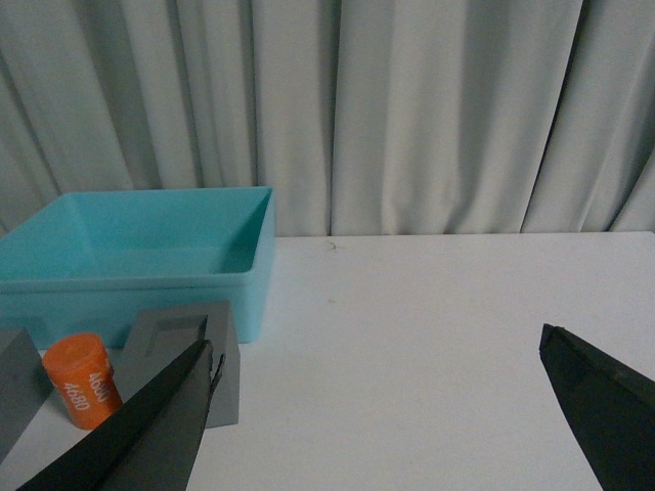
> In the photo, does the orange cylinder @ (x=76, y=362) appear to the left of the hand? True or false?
true
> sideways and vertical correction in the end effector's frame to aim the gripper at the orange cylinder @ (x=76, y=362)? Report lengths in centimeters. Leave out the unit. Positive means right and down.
(-22.5, 18.8)
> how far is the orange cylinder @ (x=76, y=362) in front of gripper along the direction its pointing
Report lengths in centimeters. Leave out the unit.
17.5
